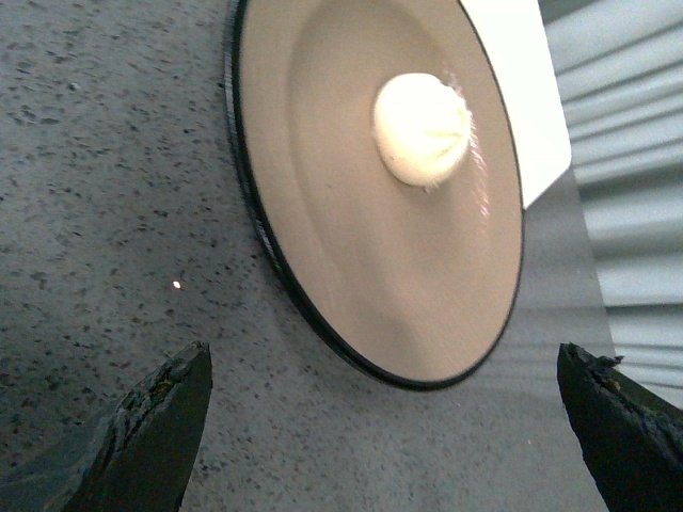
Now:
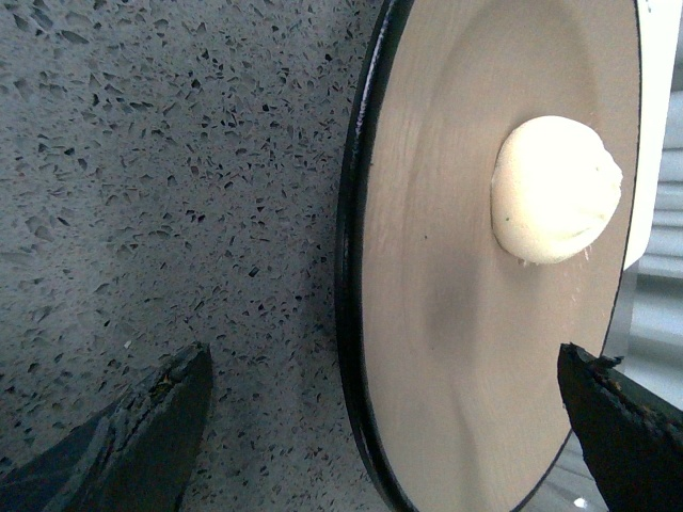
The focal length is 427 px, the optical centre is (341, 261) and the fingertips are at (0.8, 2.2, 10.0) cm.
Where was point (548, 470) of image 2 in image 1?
[496, 341]
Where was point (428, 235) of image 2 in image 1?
[331, 185]
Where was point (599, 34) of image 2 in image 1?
[423, 7]
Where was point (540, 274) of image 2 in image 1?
[448, 196]
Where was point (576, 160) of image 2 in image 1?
[424, 102]
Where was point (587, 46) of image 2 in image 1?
[417, 17]
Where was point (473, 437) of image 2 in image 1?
[419, 323]
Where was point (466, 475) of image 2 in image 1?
[418, 347]
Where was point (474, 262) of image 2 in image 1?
[381, 200]
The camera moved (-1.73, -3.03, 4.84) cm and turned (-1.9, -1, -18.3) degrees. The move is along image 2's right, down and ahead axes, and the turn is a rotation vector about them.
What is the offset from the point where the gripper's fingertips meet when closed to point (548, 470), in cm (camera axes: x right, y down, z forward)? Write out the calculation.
Match in image 1: (496, 341)
Lens distortion: small
Corrected for the turn = (496, 341) rotated by (1.9, 1, 18.3) degrees = (472, 373)
Parallax in y = 373 - 470 = -97 px
Pixels from centre = 373 - 261 = 112 px
Depth = (focal length * move down - pixels from centre * move ahead) / parallax = (427 * (-3.03) - 112 * 4.84) / (-97) = (-1293.81 - 542.08) / (-97) = -1835.89 / (-97) = 18.9 cm
Right of the camera ≈ 9.3 cm
Down from the camera ≈ 9.4 cm
From the fingertips = (right, down, depth) - fingertips = (9.3, 9.4, 18.9) - (0.8, 2.2, 10.0) = (8.5, 7.2, 8.9) cm
Between the fingers? no
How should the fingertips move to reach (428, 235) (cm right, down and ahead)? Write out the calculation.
Match in image 1: (331, 185)
Lens distortion: small
Corrected for the turn = (331, 185) rotated by (1.9, 1, 18.3) degrees = (365, 172)
Parallax in x = 365 - 428 = -63 px
Pixels from centre = 365 - 341 = 24 px
Depth = (focal length * move right - pixels from centre * move ahead) / parallax = (427 * (-1.73) - 24 * 4.84) / (-63) = (-738.71 - 116.16) / (-63) = -854.87 / (-63) = 13.6 cm
Right of the camera = (x - centre x) * depth / focal length = (428 - 341) * 13.6 / 427 = 2.8 cm
Down from the camera = (y - centre y) * depth / focal length = (235 - 261) * 13.6 / 427 = -0.8 cm
From the fingertips = (right, down, depth) - fingertips = (2.8, -0.8, 13.6) - (0.8, 2.2, 10.0) = (2.0, -3.0, 3.6) cm
Between the fingers? no
